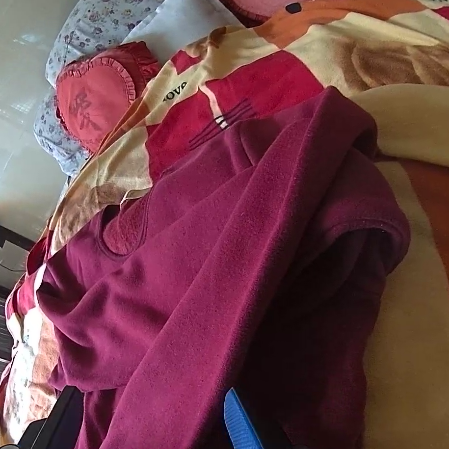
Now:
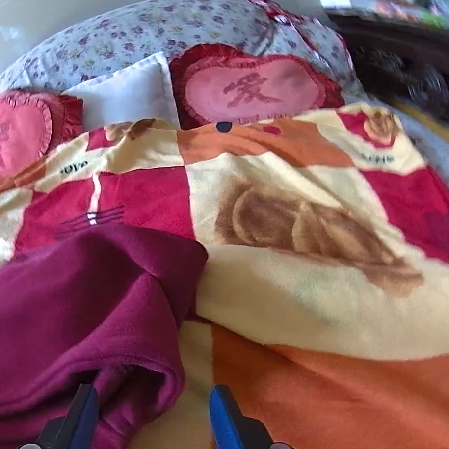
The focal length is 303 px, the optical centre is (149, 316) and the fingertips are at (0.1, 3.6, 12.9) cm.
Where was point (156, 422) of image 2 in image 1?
[390, 276]
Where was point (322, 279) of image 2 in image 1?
out of view
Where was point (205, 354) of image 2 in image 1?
[407, 190]
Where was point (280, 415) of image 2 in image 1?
out of view
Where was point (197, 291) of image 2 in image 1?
[377, 132]
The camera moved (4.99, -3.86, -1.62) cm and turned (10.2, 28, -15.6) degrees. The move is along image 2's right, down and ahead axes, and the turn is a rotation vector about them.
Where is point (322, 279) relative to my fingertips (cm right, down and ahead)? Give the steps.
Match in image 1: out of view, so can't triangulate
Depth ≈ 19.7 cm
Right of the camera ≈ 12.8 cm
Down from the camera ≈ -2.7 cm
Offset = (right, down, depth) − fingertips = (12.8, -2.7, 19.7) − (0.1, 3.6, 12.9) = (12.7, -6.3, 6.8) cm
If I closed now, would that point be between the fingertips? no
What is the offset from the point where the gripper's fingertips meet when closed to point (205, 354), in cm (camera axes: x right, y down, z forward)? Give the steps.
Match in image 1: (407, 190)
Lens distortion: too large to triangulate
Depth ≈ 20.2 cm
Right of the camera = (x − centre x) × depth / focal length = (205 − 149) × 20.2 / 303 = 3.7 cm
Down from the camera = (y − centre y) × depth / focal length = (354 − 316) × 20.2 / 303 = 2.5 cm
Offset = (right, down, depth) − fingertips = (3.7, 2.5, 20.2) − (0.1, 3.6, 12.9) = (3.6, -1.1, 7.3) cm
If I closed now, would that point be between the fingertips? no
